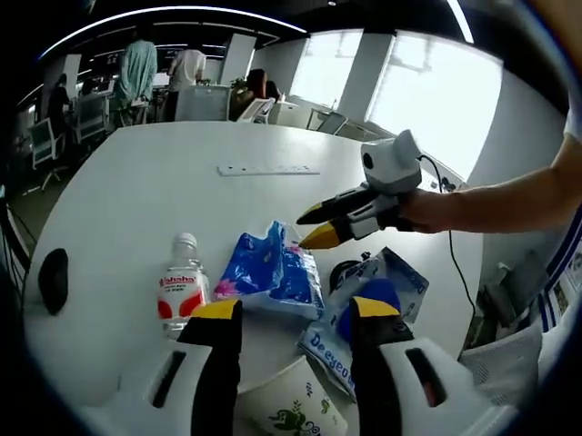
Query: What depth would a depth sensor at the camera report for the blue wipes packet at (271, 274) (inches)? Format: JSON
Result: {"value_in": 7.4}
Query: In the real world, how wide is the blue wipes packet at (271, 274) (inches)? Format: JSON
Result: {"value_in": 4.3}
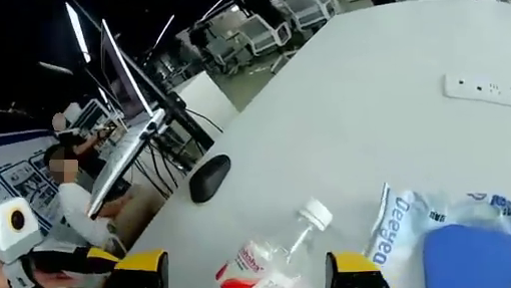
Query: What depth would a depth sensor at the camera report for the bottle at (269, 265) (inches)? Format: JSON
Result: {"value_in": 5.9}
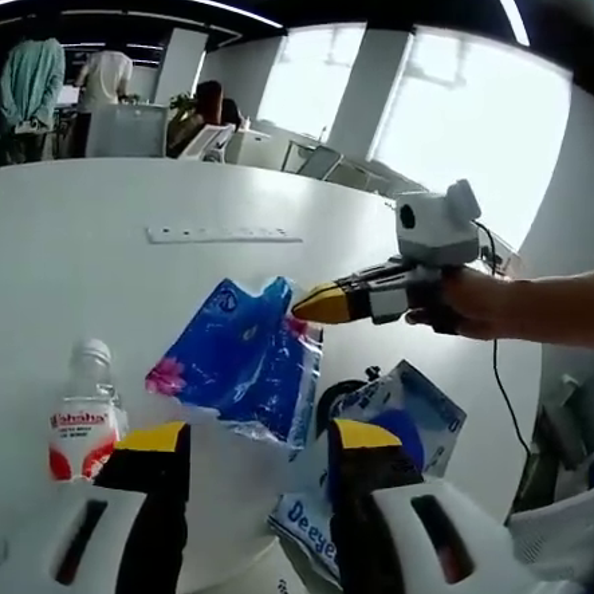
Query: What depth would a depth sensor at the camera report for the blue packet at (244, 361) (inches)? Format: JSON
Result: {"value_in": 7.6}
